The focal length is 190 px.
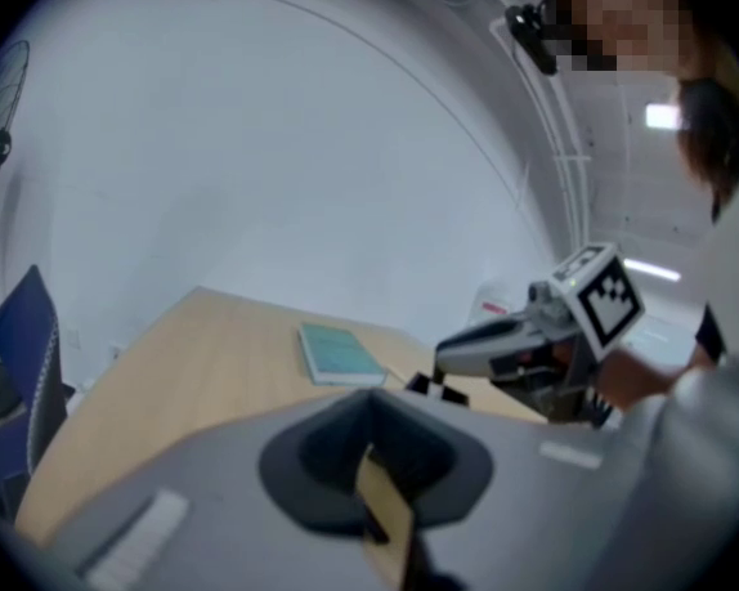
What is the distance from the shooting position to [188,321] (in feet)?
1.124

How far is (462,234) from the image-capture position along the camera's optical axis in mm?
1160

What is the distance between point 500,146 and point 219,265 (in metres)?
2.050

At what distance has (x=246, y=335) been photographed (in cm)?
40.9

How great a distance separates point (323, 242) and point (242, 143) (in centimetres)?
47.4

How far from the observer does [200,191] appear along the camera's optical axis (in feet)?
1.544

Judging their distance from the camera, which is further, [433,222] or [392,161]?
[433,222]

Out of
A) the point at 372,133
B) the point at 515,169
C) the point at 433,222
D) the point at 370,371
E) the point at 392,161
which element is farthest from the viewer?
the point at 515,169

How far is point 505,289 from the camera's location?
1.277 m

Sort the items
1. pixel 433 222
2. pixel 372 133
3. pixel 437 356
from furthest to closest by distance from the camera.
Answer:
pixel 433 222 > pixel 372 133 > pixel 437 356

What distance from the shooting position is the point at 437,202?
98.0 cm

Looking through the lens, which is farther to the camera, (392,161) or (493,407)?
(392,161)

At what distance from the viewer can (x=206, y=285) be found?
0.562 meters

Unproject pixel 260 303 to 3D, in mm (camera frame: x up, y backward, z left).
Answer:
(-29, -655, 398)

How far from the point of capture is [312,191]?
0.663m

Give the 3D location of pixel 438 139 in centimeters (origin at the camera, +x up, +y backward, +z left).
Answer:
(86.8, -87.5, -38.5)

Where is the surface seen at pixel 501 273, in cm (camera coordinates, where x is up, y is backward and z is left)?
(20.1, -159.3, -122.0)

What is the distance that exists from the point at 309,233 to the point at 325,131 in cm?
41.5

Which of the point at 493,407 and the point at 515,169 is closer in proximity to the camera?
the point at 493,407

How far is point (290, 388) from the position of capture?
0.304 metres

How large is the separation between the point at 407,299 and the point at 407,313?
86mm

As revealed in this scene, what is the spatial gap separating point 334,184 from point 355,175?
0.108 m

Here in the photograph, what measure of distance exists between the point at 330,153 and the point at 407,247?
0.558 m
